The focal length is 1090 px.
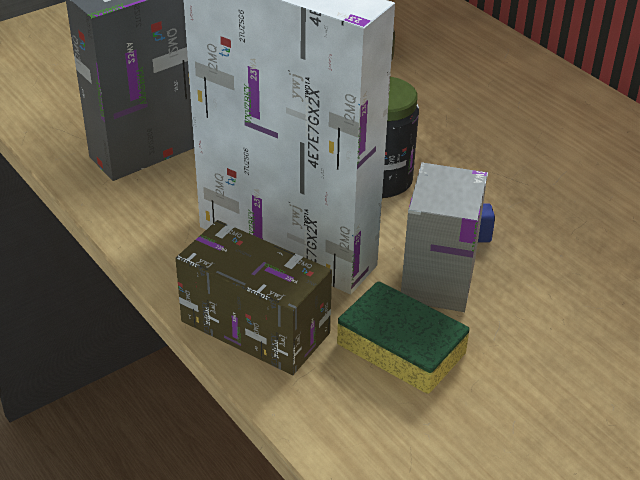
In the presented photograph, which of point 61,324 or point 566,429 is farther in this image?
point 61,324

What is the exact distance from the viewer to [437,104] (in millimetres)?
1369

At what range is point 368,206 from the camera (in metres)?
1.058

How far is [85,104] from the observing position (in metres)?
1.214

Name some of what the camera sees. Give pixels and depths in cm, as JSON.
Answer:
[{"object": "sponge", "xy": [403, 336], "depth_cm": 101.4}]

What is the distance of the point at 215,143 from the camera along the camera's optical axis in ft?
3.576

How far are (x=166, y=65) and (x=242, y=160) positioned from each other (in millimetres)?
184

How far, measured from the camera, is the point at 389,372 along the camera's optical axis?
3.356 ft

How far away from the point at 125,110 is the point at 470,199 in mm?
403

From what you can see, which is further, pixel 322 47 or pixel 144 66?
pixel 144 66

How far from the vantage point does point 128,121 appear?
47.48 inches

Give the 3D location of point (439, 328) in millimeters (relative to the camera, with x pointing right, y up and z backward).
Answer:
(112, -83, -1022)

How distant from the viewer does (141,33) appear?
1.152 metres

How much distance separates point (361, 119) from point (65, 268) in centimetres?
98.8

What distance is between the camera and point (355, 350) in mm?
1038

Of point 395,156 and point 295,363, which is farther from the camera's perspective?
point 395,156

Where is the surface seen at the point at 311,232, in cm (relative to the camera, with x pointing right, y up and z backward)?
(-0.8, 0.7, -108.5)

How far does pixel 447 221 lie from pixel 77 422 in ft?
3.726
